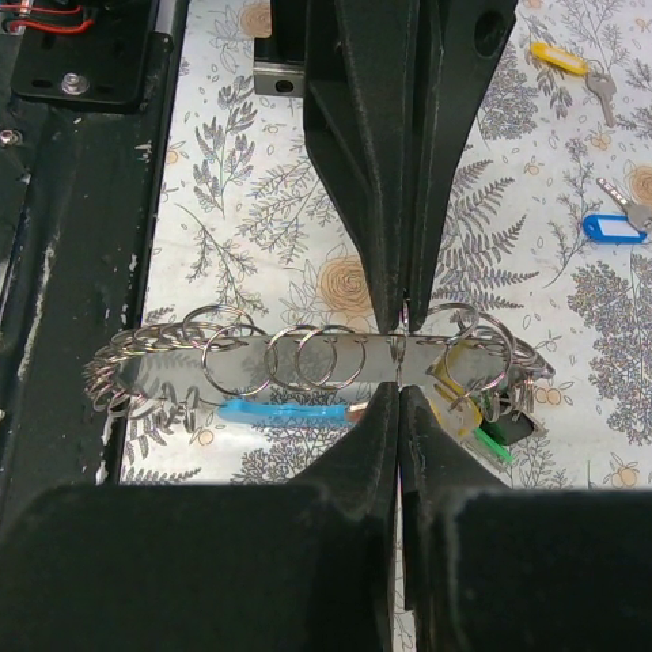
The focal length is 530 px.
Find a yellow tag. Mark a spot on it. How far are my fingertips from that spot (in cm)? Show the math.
Where the fingertips would meet: pixel (400, 398), depth ≈ 14.9 cm
Yellow tag: pixel (561, 57), depth ≈ 41.1 cm
Ahead = object depth - fingertip depth = 41.1 - 14.9 = 26.2 cm
Right of the fingertips ≈ 12.4 cm
Down from the fingertips ≈ -23.2 cm
Total distance = sqrt(ahead^2 + right^2 + down^2) = sqrt(26.2^2 + 12.4^2 + (-23.2)^2) = 37.1 cm
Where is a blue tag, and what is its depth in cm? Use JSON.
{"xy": [613, 226], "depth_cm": 36.0}
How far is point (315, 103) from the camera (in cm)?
16.7
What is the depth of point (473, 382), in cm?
18.2
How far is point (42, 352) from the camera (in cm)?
26.6
